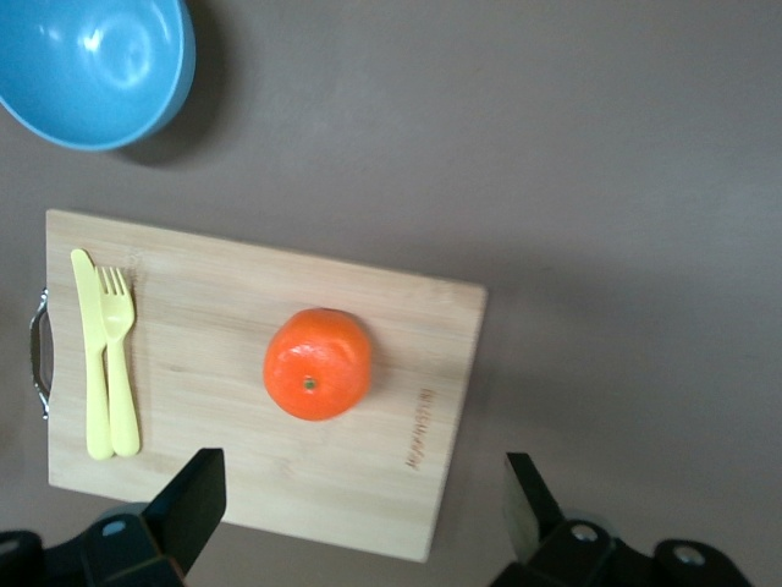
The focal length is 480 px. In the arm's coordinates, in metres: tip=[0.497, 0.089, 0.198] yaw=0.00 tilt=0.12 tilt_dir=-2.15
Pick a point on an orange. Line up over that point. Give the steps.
Orange: at (317, 365)
Spot straight below the gripper: (398, 333)
Error right in the image: about -0.049 m
Error up in the image: about -0.006 m
Image right, in the arm's axes = (cos(yaw), sin(yaw)) = (cos(0.00), sin(0.00)) = (1.000, 0.000)
Image up, in the arm's axes = (-sin(yaw), cos(yaw)) = (0.000, 1.000)
Move = error right * image right + error up * image up = -0.049 * (1.000, 0.000) + (-0.006) * (0.000, 1.000) = (-0.049, -0.006) m
New position = tip + move = (0.497, 0.089) + (-0.049, -0.006) = (0.448, 0.083) m
Length of the move = sqrt((-0.049)^2 + (-0.006)^2) = 0.049 m
Lined up already (within 0.02 m)? 0.049 >= 0.02, so no
